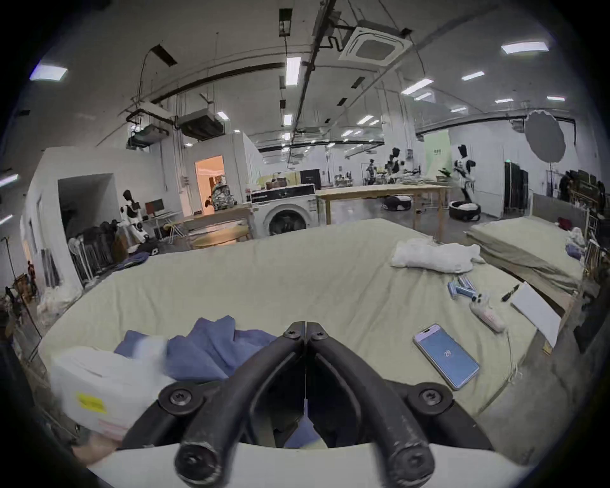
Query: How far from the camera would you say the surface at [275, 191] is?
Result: Roughly 61.4 in from the viewpoint.
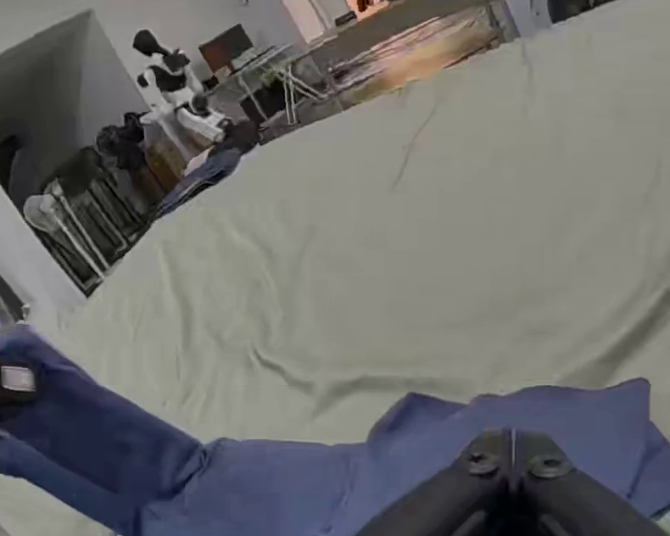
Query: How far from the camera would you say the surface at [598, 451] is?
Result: Roughly 7.9 in from the viewpoint.
